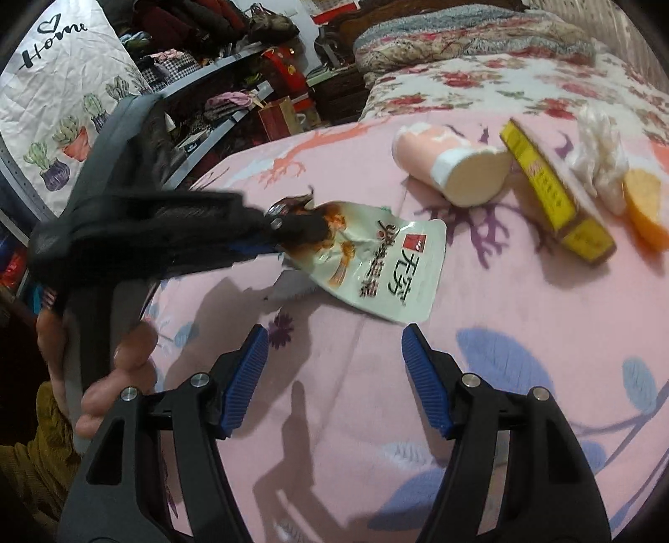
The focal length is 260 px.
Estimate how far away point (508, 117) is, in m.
0.257
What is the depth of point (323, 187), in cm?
28.0
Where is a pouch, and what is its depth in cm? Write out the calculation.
Position in the image: (376, 263)
Edges: (301, 245), (440, 276)
Apparent size = √((440 - 301)² + (276 - 245)²) = 142 px
Actual size ≈ 9.2 cm
Distance = focal length × actual size / apparent size = 260 × 9.2 / 142 = 16.8 cm
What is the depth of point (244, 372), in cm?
8.9
